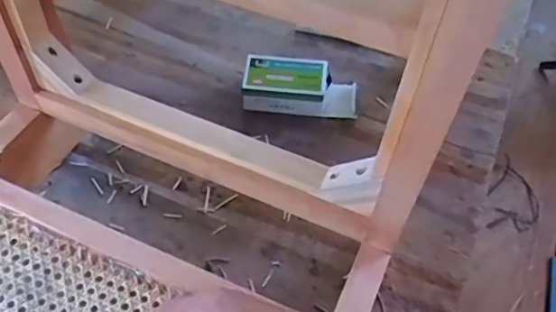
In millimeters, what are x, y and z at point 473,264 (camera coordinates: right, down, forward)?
(526, 293, 1426)

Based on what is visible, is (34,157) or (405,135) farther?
(34,157)

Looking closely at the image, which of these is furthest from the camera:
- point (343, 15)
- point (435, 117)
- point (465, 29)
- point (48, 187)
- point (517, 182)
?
point (517, 182)

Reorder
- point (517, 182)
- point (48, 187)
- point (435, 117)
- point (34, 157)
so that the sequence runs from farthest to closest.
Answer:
point (517, 182) > point (48, 187) > point (34, 157) > point (435, 117)

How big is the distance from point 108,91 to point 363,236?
0.327 m

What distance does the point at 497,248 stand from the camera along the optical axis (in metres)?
1.474

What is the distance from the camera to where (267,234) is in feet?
2.284

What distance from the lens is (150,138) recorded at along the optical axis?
59.4 centimetres

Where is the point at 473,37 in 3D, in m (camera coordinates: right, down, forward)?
(0.123, -0.074, 0.332)

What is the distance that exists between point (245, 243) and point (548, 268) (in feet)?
3.826

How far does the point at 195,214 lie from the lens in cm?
70.7

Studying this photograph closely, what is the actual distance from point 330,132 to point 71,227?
0.369m

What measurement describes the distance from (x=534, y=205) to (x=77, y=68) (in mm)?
1411

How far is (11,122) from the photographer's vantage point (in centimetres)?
63.0

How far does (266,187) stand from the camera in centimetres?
56.5

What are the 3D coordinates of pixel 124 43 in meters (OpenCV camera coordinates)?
(-0.239, -0.174, 0.821)

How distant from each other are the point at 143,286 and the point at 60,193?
0.255 metres

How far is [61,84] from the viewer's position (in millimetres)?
590

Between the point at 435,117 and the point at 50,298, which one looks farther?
the point at 50,298

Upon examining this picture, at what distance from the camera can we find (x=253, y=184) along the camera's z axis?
1.872 feet

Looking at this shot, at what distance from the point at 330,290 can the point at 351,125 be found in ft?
0.788

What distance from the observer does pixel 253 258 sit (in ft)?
2.239

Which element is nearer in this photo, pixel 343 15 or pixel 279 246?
pixel 343 15
